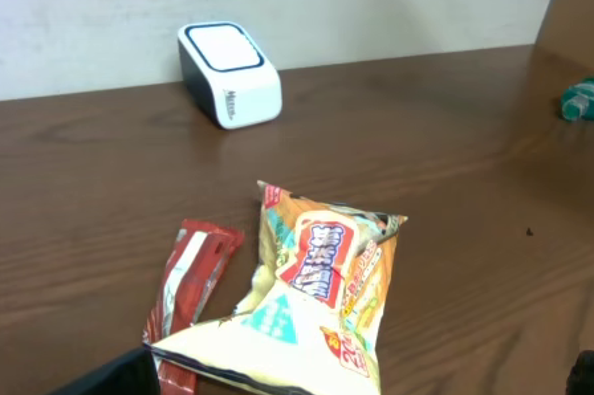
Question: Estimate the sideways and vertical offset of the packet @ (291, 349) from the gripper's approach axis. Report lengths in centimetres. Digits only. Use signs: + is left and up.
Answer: 3.6, -9.1

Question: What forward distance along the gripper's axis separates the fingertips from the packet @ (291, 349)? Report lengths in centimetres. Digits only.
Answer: 10.7

